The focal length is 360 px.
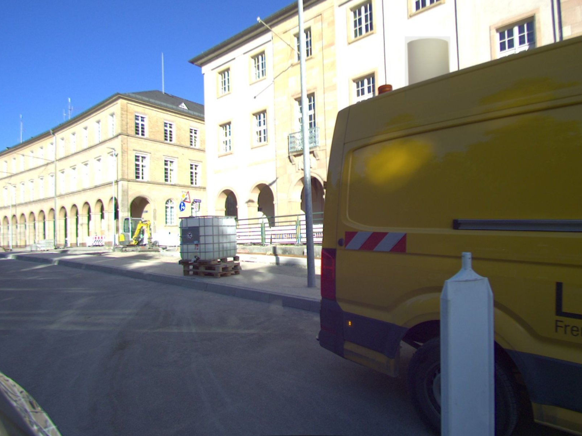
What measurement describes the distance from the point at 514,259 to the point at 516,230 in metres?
0.17

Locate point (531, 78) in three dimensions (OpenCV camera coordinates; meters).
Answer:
(1.44, -0.81, 2.10)

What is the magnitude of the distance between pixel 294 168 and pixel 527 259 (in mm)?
18736

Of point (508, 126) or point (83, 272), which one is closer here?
point (508, 126)

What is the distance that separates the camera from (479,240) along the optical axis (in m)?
2.21

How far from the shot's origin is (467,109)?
2.36m

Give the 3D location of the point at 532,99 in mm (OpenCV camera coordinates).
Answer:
(1426, -679, 2076)

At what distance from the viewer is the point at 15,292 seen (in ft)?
28.6

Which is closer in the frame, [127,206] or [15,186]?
[127,206]

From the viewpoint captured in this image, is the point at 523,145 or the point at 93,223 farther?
the point at 93,223

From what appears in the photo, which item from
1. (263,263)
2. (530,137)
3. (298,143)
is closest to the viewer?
(530,137)

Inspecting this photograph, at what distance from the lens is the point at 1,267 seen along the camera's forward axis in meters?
14.9

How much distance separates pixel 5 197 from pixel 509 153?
67.7m

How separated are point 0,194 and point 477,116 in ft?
225

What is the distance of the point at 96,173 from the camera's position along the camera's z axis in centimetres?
3769

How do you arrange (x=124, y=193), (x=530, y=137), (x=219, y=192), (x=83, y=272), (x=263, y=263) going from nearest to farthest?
(x=530, y=137)
(x=83, y=272)
(x=263, y=263)
(x=219, y=192)
(x=124, y=193)

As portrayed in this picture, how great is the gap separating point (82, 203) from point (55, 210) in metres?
6.89

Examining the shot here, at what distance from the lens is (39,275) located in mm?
11766

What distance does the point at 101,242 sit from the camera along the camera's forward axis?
36.7 meters

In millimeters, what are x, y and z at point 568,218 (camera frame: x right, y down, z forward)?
(1524, 5, 1919)

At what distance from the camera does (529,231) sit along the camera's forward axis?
6.62 feet

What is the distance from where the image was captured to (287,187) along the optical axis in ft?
68.4

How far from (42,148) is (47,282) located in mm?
45805
